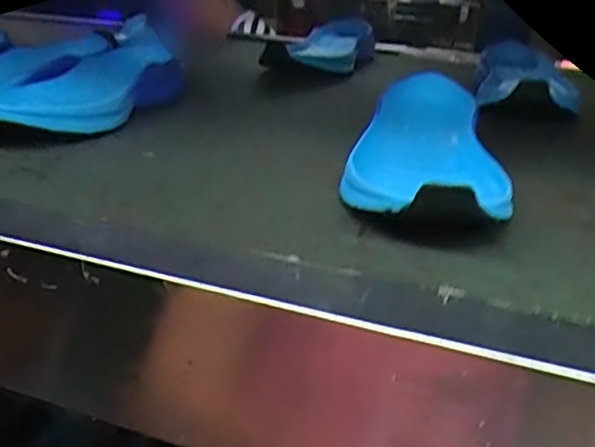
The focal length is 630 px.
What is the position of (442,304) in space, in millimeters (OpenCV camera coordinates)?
(62, 34, 268)

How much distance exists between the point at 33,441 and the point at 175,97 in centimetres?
49.8

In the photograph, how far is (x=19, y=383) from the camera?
80.1 centimetres

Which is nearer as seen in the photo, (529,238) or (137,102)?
(529,238)

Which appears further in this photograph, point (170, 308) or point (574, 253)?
point (170, 308)

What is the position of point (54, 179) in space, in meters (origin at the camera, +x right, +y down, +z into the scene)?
(-0.172, -0.031, 0.447)

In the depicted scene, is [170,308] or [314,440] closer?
[170,308]

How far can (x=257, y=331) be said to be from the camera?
0.568 metres

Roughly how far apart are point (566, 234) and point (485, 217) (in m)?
0.071

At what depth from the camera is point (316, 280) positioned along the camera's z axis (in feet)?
0.916

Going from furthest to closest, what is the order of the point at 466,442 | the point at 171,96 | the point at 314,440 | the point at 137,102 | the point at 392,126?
1. the point at 314,440
2. the point at 171,96
3. the point at 137,102
4. the point at 392,126
5. the point at 466,442

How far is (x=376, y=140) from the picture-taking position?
0.419m

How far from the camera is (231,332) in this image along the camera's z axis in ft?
1.848

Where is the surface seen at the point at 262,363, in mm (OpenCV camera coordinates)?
(-34, 133, 601)

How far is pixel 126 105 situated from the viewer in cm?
52.2

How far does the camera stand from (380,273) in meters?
0.294

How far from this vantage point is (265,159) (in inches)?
30.20

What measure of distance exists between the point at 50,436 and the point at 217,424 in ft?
0.951

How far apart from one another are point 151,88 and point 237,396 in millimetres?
308

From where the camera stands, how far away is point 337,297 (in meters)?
0.267

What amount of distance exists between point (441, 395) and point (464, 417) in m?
0.013

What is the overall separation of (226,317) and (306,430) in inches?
7.55

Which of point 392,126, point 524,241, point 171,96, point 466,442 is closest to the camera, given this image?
point 466,442
